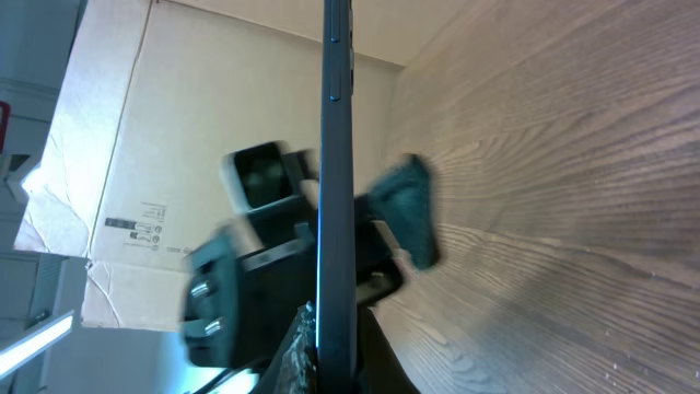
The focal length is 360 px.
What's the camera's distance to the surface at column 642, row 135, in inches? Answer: Roughly 11in.
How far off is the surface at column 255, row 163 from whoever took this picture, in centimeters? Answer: Roughly 24cm.
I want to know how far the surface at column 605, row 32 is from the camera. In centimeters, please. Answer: Roughly 32cm.
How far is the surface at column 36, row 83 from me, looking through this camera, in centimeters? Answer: Roughly 272cm.
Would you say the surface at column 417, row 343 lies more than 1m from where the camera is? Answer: No.
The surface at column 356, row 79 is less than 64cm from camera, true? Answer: No.
